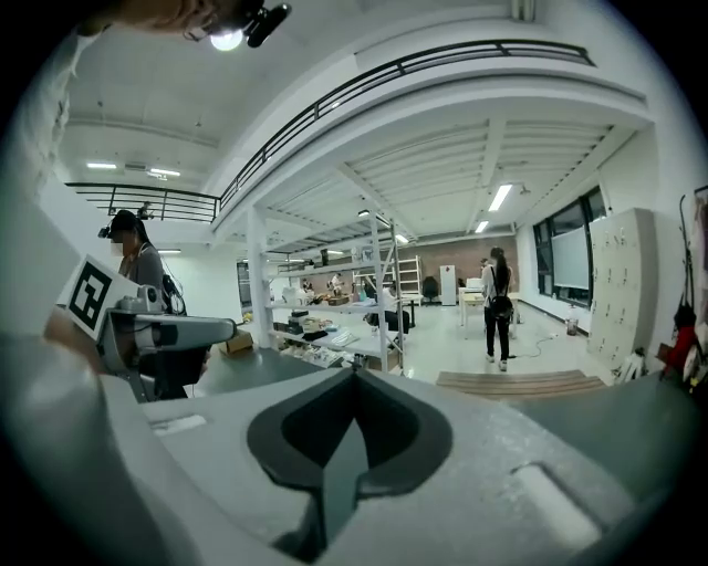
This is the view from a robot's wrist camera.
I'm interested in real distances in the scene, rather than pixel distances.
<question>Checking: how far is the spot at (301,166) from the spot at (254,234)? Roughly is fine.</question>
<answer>approx 1.3 metres</answer>
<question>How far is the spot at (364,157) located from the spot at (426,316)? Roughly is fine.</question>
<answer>They're about 4.4 metres apart.</answer>
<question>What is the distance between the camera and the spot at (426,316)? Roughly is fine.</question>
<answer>Around 4.8 metres.</answer>
